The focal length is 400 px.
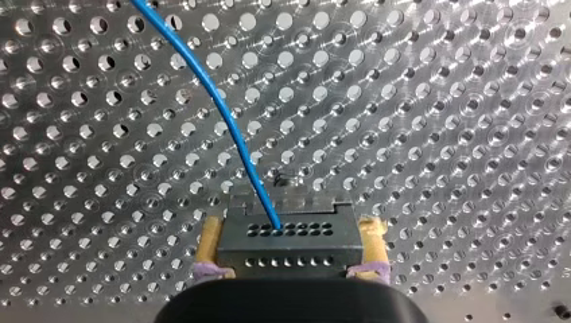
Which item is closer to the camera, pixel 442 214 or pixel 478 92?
pixel 478 92

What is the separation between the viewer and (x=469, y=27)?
8.82 inches

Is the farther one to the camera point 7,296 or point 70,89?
point 7,296

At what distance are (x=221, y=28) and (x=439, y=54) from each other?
4.83 inches

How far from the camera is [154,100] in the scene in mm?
238

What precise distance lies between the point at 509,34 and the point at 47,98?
0.266 meters

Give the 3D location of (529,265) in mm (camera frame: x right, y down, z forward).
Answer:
(176, 67, 295)

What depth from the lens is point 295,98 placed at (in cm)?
23.9

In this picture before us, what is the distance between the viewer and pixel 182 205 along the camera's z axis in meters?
0.268

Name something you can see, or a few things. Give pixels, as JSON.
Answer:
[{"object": "blue cable", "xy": [226, 115]}, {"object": "black connector", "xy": [286, 245]}]

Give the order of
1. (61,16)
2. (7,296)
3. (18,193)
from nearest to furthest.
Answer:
(61,16), (18,193), (7,296)

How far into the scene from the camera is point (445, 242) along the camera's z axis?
0.941 ft

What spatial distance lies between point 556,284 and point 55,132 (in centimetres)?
36.3

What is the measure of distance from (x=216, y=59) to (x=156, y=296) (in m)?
0.179

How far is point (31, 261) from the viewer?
0.284m

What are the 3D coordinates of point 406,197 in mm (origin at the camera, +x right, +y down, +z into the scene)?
(78, 16, 268)

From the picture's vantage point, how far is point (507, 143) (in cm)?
25.4

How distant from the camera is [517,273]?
0.298 meters
